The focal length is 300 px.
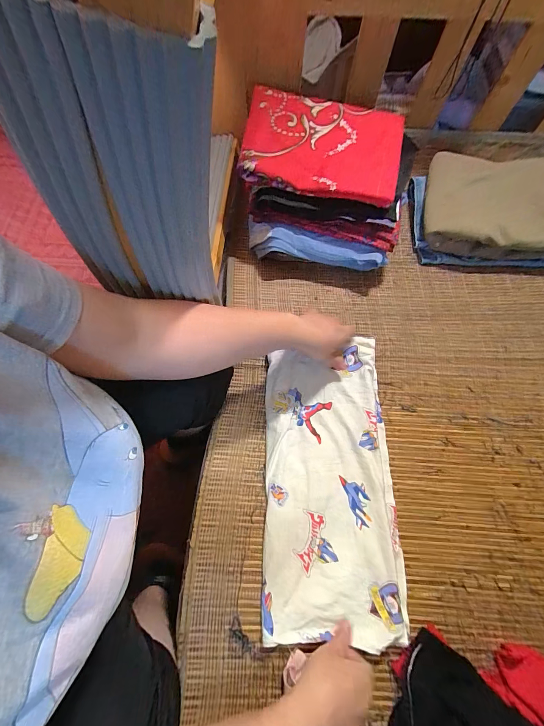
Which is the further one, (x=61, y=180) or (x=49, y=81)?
(x=61, y=180)

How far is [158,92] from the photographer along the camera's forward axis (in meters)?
0.17

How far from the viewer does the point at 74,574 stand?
0.21 m

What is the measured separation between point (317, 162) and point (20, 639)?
614 mm

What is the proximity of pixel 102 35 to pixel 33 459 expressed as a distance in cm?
24.5

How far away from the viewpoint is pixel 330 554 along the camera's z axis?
0.42m

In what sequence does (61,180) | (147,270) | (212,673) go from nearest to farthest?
(61,180) < (147,270) < (212,673)

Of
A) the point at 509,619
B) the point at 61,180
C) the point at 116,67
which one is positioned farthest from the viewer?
the point at 509,619

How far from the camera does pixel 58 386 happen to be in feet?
0.72

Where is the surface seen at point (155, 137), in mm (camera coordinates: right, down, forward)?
(-74, -142, 190)

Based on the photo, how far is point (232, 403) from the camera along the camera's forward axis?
1.605 feet

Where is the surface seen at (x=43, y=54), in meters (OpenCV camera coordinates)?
(-0.117, -0.157, 0.152)

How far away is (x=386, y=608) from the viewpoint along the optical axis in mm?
393

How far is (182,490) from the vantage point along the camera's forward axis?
0.73m

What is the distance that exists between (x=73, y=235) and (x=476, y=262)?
0.65 meters

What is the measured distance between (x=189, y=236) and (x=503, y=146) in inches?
29.56

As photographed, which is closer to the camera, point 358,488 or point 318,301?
point 358,488

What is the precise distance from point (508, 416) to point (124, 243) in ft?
1.96

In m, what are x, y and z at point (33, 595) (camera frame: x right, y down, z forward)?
(-0.150, 0.147, 0.186)

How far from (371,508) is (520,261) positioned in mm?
532

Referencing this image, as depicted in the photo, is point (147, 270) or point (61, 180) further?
point (147, 270)

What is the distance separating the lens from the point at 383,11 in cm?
49.1

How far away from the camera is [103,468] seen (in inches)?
9.74
